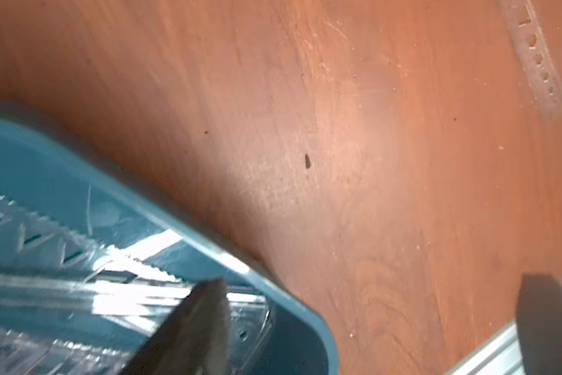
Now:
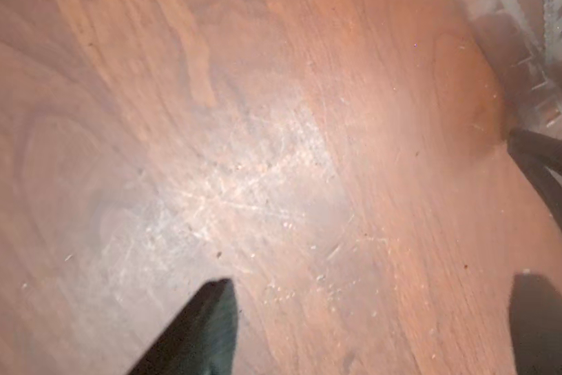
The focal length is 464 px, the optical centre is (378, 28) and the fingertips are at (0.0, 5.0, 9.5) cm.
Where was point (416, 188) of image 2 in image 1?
[424, 34]
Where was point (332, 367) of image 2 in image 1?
[354, 154]
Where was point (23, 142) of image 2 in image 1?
out of view
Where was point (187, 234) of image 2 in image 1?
[281, 2]
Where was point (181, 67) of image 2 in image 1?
out of view
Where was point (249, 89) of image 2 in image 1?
out of view
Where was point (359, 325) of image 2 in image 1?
[376, 129]
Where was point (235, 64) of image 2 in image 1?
out of view
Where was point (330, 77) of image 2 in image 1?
out of view
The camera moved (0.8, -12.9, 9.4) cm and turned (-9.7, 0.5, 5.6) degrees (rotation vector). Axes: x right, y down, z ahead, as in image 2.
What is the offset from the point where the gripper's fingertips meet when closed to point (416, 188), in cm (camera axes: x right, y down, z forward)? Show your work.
In image 1: (424, 34)
Lens distortion: small
Without the rotation = (424, 34) rotated by (9.7, -0.5, -5.6) degrees = (417, -49)
Disparity in y = -49 − 188 = -237 px
Pixels from centre = -49 − 28 = -77 px
Depth = (focal length × move down − pixels from centre × move ahead) / disparity = (464 × (-12.9) − (-77) × 9.4) / (-237) = (-5985.6 − (-723.8)) / (-237) = -5261.8 / (-237) = 22.2 cm
Right of the camera ≈ 1.9 cm
Down from the camera ≈ 7.2 cm
Offset = (right, down, depth) − fingertips = (1.9, 7.2, 22.2) − (0.0, 5.0, 9.5) = (1.9, 2.2, 12.7) cm
Is that point where the fingertips would close? no
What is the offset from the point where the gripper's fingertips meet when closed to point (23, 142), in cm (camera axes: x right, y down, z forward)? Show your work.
In image 1: out of view, so can't triangulate
Estimated depth ≈ 14.3 cm
Right of the camera ≈ -10.9 cm
Down from the camera ≈ 3.3 cm
Offset = (right, down, depth) − fingertips = (-10.9, 3.3, 14.3) − (0.0, 5.0, 9.5) = (-10.9, -1.7, 4.8) cm
Is that point where the fingertips would close? no
